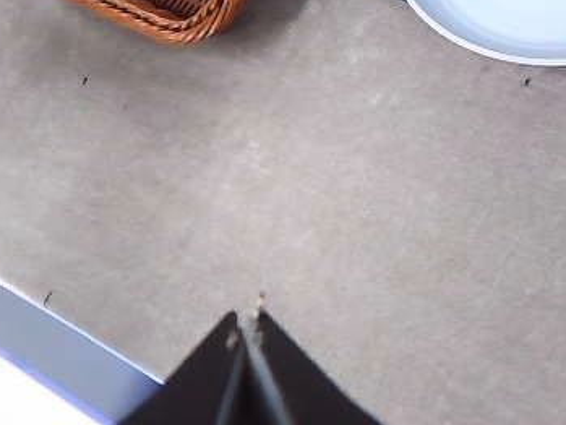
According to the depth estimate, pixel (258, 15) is 48.9cm from the camera.
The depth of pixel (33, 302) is 48.3cm.
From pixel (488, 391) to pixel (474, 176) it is 11.8cm.
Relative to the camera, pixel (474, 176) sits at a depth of 42.0cm.
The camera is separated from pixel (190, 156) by 47.6cm.
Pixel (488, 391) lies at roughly 38.8cm from the camera.
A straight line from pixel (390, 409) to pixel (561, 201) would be 14.5cm long.
